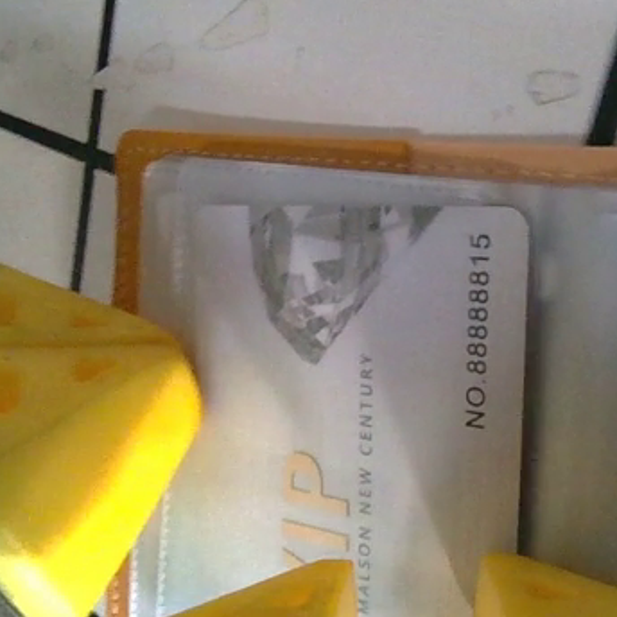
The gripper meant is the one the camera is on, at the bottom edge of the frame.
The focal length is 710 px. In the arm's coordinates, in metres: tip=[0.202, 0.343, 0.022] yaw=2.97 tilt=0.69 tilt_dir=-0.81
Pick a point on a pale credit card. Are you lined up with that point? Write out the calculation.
Pale credit card: pixel (366, 417)
Spot straight below the gripper: (435, 582)
Offset right in the picture: about -0.010 m
Offset up in the picture: about 0.022 m
Picture right, in the arm's axes = (cos(yaw), sin(yaw)) = (cos(2.97), sin(2.97)) = (-0.985, 0.171)
Picture up, in the arm's axes = (-sin(yaw), cos(yaw)) = (-0.171, -0.985)
Move = offset right * picture right + offset up * picture up = -0.010 * (-0.985, 0.171) + 0.022 * (-0.171, -0.985) = (0.006, -0.023) m
Target = tip + move = (0.202, 0.343) + (0.006, -0.023) = (0.208, 0.320) m
Length of the move = sqrt(0.006^2 + (-0.023)^2) = 0.024 m
Lined up (within 0.02 m)? 0.024 >= 0.02, so no
